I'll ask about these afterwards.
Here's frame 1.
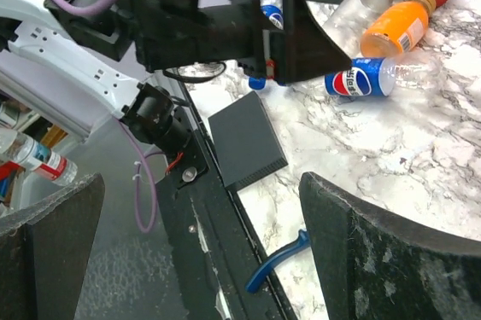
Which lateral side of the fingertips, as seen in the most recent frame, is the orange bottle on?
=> right
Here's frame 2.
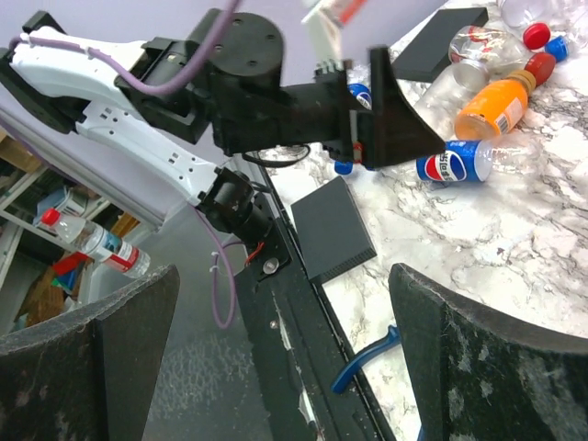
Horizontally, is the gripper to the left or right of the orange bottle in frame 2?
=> left
